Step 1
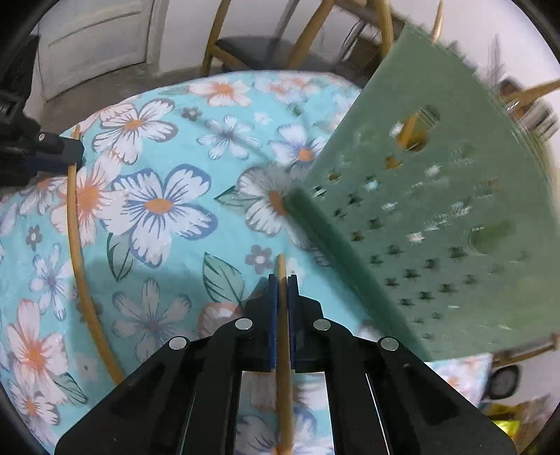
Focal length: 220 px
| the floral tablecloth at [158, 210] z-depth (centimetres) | 10.6 |
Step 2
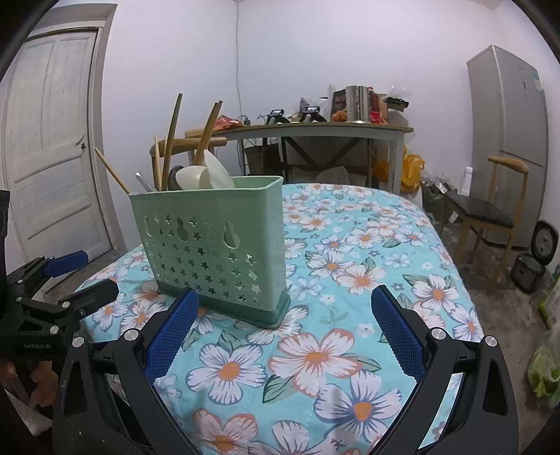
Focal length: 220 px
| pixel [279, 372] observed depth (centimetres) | 15.3 |
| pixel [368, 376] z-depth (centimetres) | 14.0 |
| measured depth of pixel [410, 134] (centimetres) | 162.3 |
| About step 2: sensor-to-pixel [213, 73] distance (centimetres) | 171.4 |
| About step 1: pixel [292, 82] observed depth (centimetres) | 22.8 |
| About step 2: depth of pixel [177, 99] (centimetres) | 16.1 |
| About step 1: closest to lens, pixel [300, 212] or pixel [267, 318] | pixel [267, 318] |
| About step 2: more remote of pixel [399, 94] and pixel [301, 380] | pixel [399, 94] |
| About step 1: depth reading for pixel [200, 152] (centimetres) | 12.9 |
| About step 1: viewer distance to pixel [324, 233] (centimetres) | 13.3 |
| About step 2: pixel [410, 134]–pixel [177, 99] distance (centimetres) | 207.7 |
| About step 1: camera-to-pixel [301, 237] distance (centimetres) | 13.8 |
